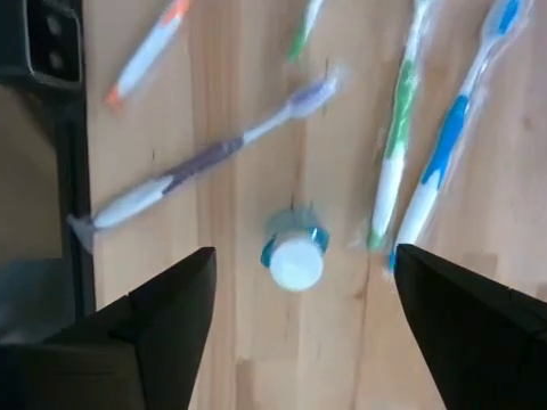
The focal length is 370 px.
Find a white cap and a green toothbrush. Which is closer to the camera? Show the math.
White cap: at (296, 257), depth ≈ 15.4 cm
Green toothbrush: at (408, 80), depth ≈ 22.8 cm
Depths: 15.4 < 22.8
Closer: white cap
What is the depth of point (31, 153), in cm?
24.3
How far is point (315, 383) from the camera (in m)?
0.27
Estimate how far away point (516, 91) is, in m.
0.23
